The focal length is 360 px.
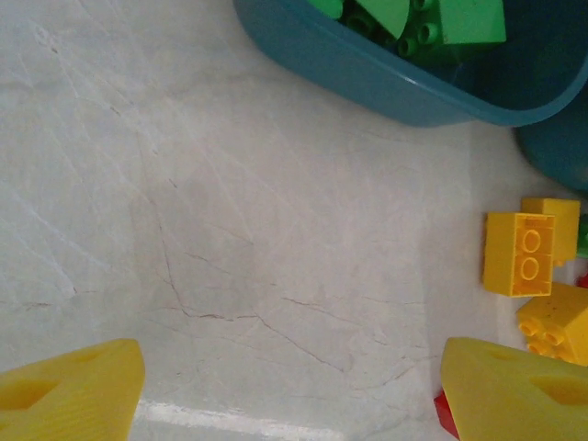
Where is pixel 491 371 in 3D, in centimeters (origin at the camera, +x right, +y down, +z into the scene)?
(4.1, 3.0, 7.2)

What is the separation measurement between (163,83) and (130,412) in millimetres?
134

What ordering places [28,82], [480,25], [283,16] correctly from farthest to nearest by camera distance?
[480,25]
[28,82]
[283,16]

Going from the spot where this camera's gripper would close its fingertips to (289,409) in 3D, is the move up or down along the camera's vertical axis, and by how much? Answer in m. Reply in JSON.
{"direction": "down", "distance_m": 0.063}

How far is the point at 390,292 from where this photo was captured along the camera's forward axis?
0.666 feet

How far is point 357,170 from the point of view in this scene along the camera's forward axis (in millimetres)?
194

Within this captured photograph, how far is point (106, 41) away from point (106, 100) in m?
0.025

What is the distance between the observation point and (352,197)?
0.634ft

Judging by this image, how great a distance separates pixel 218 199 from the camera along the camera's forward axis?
0.563 feet

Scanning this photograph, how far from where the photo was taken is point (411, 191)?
20.5 centimetres

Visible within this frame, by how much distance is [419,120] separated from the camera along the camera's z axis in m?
0.182

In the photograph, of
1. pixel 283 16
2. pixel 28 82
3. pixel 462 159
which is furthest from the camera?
pixel 462 159

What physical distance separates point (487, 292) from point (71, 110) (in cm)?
24.7

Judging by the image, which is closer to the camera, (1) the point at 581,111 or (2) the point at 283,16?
(2) the point at 283,16

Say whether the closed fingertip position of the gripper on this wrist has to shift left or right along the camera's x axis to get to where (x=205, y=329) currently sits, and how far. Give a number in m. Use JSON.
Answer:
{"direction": "left", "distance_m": 0.041}

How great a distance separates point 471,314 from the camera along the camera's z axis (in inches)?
8.72

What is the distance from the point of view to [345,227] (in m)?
0.193

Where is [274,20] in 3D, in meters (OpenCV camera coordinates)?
(-0.005, -0.073, 0.131)

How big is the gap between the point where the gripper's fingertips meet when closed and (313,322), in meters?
0.099

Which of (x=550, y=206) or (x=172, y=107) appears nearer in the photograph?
(x=172, y=107)

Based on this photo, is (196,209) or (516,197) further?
(516,197)

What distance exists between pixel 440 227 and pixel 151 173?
0.161m

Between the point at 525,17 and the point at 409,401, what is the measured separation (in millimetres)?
219

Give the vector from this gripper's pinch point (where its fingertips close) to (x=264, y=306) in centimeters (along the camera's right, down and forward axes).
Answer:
(-1.3, 0.7, 8.8)

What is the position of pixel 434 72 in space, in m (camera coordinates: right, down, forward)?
(0.082, -0.084, 0.201)

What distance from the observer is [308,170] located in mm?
185

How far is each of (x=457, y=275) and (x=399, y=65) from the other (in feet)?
0.464
